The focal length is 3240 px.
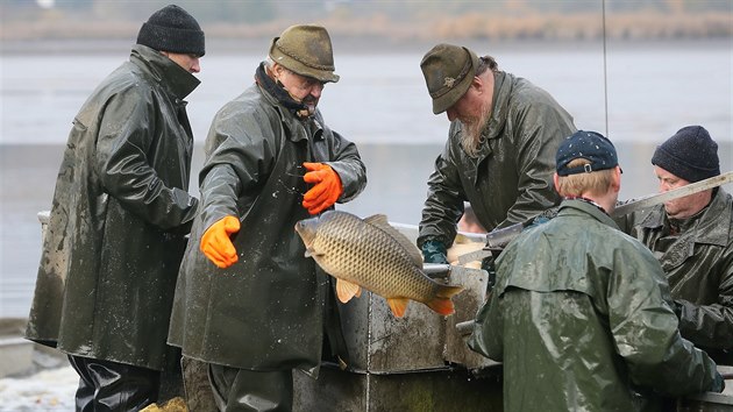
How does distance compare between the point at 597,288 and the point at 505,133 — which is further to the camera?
the point at 505,133

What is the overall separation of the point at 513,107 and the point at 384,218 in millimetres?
2223

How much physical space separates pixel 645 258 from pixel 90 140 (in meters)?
4.50

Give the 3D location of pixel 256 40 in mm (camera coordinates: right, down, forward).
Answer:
(-2667, -4022, 78687)

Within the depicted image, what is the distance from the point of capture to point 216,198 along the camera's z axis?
491 inches

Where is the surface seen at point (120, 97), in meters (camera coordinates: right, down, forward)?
(-1.14, -0.50, 15.01)

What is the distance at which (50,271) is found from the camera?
51.1 ft

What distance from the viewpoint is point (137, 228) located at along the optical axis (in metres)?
15.0

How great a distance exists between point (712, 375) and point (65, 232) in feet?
14.9

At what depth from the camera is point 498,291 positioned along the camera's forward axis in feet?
38.4

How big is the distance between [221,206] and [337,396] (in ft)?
7.95

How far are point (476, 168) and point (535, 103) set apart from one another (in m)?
0.61

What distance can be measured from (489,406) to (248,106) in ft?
7.21

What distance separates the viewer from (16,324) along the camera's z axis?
23.9 metres

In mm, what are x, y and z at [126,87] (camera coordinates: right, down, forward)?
(-1116, -548, 15062)

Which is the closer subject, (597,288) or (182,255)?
(597,288)

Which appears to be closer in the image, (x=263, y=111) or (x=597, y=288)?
(x=597, y=288)

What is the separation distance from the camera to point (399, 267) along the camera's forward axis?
1271cm

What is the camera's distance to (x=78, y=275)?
14984 mm

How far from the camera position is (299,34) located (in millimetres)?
13820

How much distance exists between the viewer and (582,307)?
36.6 feet
